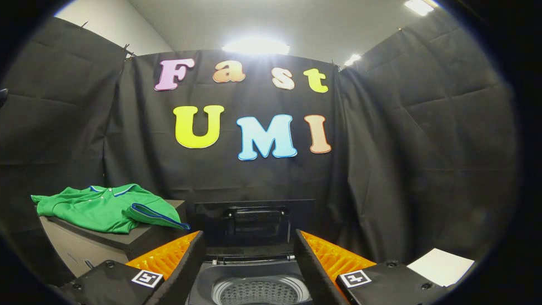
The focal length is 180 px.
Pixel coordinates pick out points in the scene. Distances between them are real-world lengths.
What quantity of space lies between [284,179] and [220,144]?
451 mm

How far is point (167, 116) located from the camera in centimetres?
99.9

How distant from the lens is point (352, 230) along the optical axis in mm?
1000

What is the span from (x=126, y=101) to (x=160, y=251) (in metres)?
1.27

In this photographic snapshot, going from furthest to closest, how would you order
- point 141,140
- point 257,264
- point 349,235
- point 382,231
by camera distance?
point 349,235 → point 141,140 → point 382,231 → point 257,264

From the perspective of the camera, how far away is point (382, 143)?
945 millimetres

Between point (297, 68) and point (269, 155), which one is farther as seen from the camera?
point (297, 68)

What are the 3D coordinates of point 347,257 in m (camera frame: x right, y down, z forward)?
(0.051, 0.076, 0.091)

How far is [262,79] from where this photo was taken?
119.5 cm

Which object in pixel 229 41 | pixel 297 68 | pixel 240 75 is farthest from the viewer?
pixel 229 41

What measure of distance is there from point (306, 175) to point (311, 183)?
0.07 metres

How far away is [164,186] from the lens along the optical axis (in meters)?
0.93

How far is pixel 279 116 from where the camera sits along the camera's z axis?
1.15m

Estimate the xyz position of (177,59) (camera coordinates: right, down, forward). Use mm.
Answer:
(-682, -827, 1076)

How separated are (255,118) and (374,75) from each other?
0.93 m

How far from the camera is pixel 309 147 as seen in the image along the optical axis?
3.815 ft

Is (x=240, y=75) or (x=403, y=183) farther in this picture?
(x=240, y=75)

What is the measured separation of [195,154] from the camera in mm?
1008

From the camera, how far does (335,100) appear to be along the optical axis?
130.3 cm

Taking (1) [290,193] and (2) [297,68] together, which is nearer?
(1) [290,193]

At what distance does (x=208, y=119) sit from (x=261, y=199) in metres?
0.65

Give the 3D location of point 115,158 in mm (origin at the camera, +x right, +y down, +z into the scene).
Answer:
(-938, 21, 805)

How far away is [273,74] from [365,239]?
4.544ft
